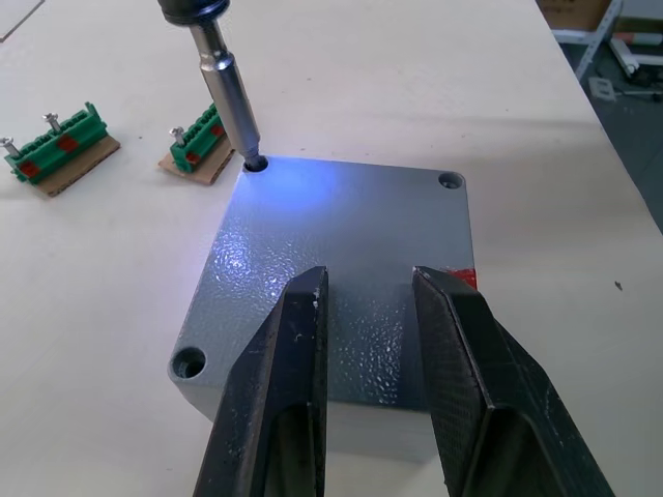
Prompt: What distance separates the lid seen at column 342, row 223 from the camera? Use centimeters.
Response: 11cm

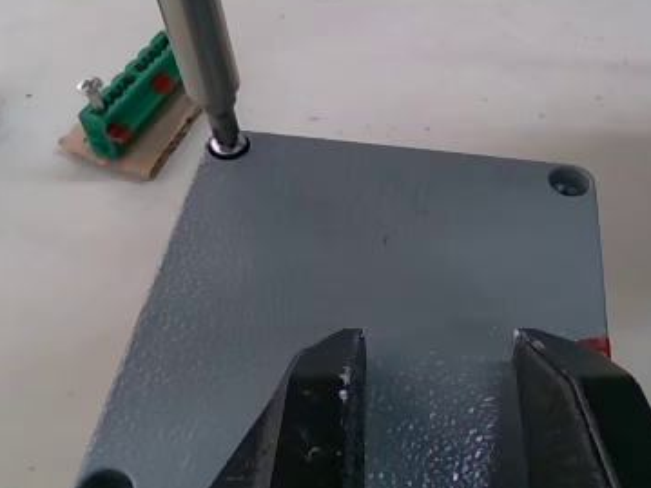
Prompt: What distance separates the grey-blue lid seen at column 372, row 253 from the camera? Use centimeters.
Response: 12cm

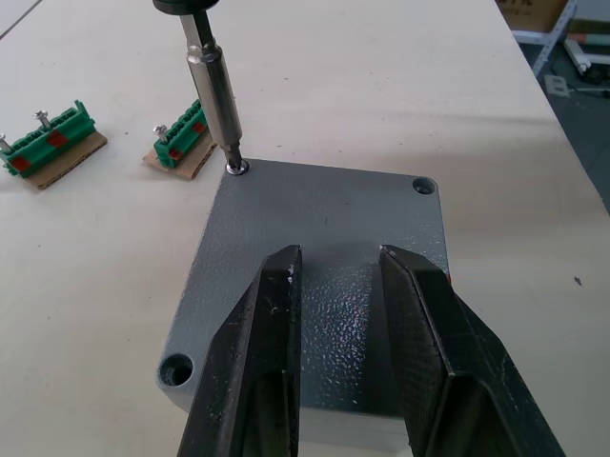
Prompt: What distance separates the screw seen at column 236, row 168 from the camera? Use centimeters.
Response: 12cm

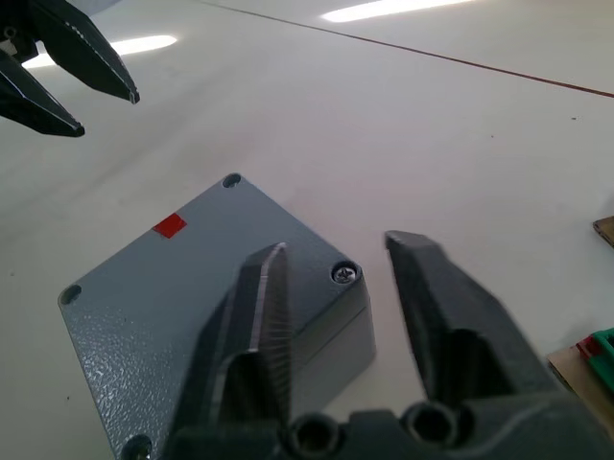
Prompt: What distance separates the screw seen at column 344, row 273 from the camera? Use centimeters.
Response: 10cm

